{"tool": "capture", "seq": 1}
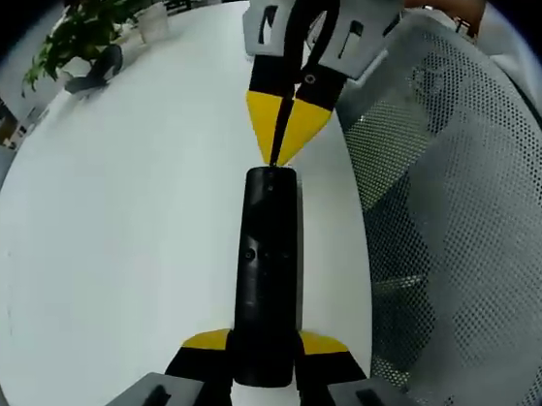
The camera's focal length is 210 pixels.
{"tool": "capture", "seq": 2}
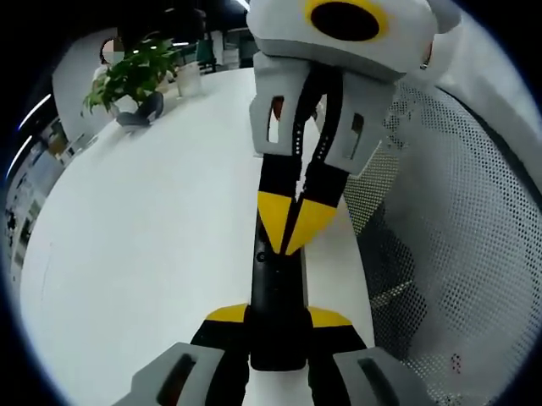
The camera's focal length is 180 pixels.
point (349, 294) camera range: 13.7 cm
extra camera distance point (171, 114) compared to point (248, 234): 23.1 cm
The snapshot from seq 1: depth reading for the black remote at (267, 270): 11.7 cm
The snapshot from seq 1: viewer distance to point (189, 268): 14.1 cm
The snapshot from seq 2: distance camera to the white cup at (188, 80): 42.3 cm
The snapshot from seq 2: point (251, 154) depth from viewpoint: 25.0 cm
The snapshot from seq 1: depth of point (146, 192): 17.1 cm
